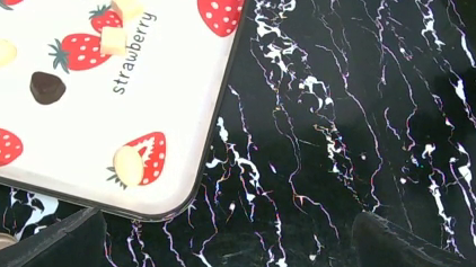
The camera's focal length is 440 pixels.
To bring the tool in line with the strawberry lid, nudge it left.
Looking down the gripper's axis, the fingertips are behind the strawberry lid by 29 cm.
